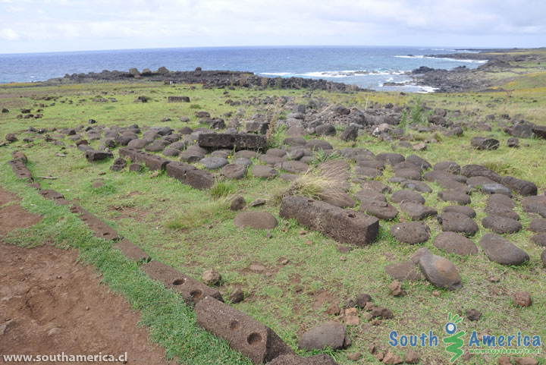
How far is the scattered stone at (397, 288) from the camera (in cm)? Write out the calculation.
Edge pixels: (396, 280), (396, 297)
True span ≈ 17.0 cm
Apparent span = 297 − 280 = 17 px
Focal length ≈ 340 px
Distance from the camera = focal length × true span / apparent span = 340 × 17.0 / 17 = 340.0 cm
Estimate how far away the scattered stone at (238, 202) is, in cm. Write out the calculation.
Edge pixels: (230, 203), (246, 203)
True span ≈ 24.9 cm
Apparent span = 246 − 230 = 16 px
Distance from the camera = focal length × true span / apparent span = 340 × 24.9 / 16 = 529.1 cm
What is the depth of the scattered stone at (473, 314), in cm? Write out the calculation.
Edge pixels: (465, 314), (481, 314)
True span ≈ 15.0 cm
Apparent span = 481 − 465 = 16 px
Distance from the camera = focal length × true span / apparent span = 340 × 15.0 / 16 = 318.8 cm
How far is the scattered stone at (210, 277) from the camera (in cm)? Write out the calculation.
Edge pixels: (201, 277), (221, 277)
True span ≈ 21.6 cm
Apparent span = 221 − 201 = 20 px
Distance from the camera = focal length × true span / apparent span = 340 × 21.6 / 20 = 367.2 cm
